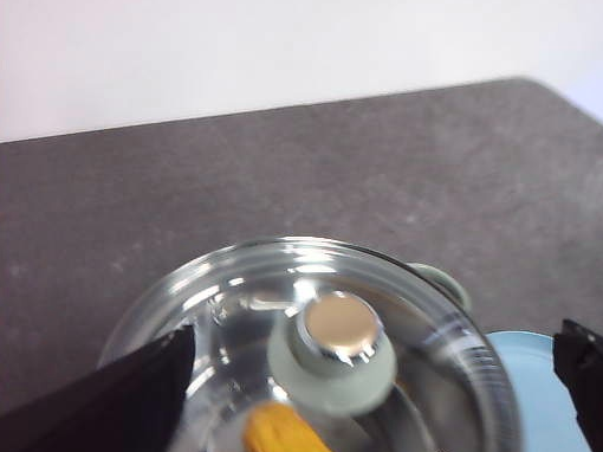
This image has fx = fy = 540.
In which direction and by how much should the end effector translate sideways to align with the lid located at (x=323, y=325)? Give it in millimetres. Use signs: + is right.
-29

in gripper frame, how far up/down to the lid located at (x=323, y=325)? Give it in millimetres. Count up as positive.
-75

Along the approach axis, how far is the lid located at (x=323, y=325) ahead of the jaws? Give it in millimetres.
134

